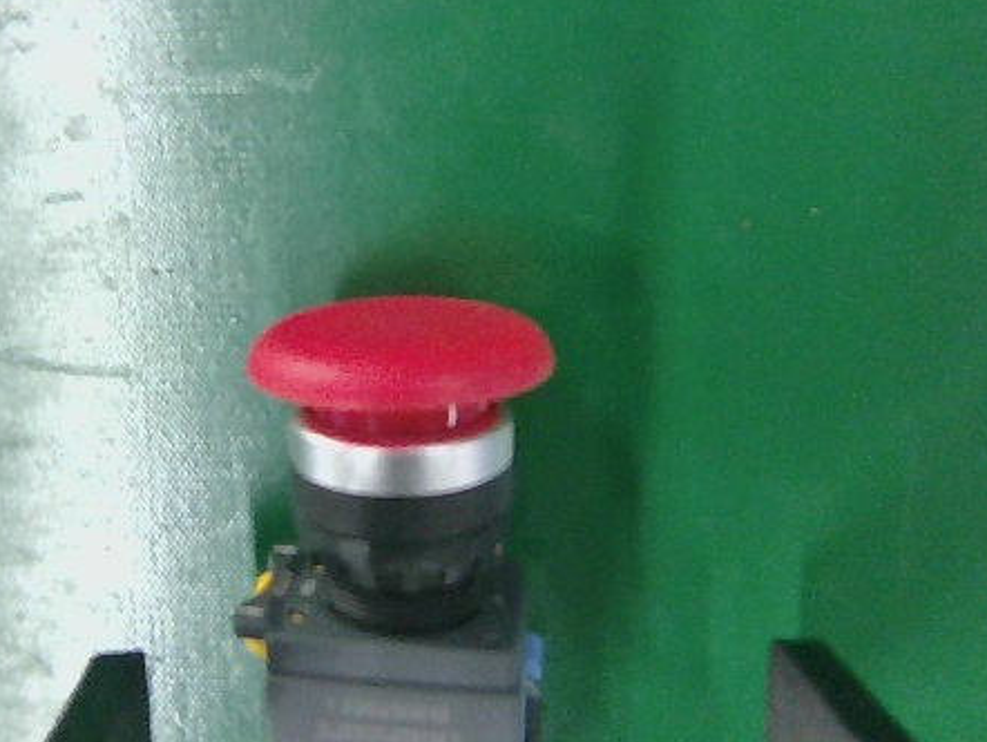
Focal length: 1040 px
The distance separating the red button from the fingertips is 5.8 cm.
